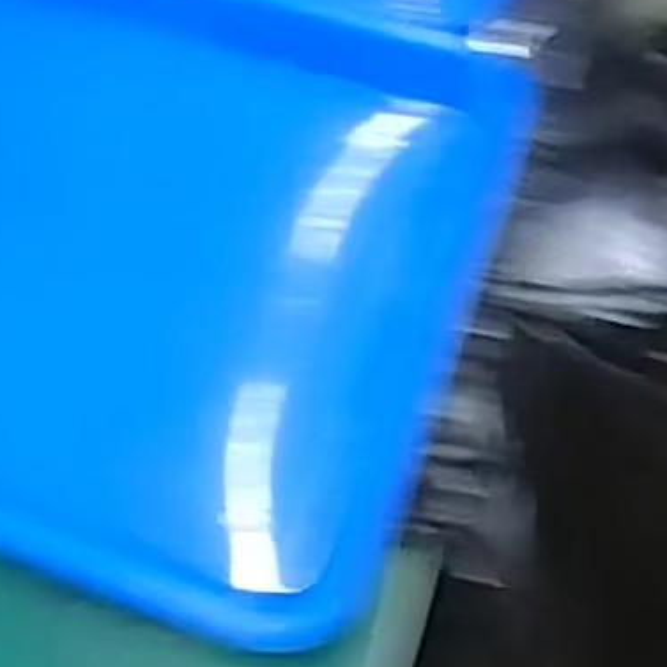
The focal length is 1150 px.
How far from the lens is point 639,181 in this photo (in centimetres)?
60.7

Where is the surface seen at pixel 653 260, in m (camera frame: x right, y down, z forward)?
(0.152, -0.035, 0.555)

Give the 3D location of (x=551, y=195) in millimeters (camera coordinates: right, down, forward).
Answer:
(109, -70, 581)

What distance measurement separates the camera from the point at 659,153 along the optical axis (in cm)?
62.2

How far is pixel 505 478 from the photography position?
0.435m

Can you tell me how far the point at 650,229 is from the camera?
0.578 m

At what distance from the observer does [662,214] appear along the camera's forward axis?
58.7 cm

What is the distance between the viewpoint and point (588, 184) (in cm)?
59.6

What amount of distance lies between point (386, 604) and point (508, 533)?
0.207 ft

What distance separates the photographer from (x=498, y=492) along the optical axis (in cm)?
43.1

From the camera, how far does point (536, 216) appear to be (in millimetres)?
561

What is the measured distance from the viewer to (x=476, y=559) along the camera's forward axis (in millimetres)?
423

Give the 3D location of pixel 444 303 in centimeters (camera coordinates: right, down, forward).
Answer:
(4.1, -1.2, 43.0)
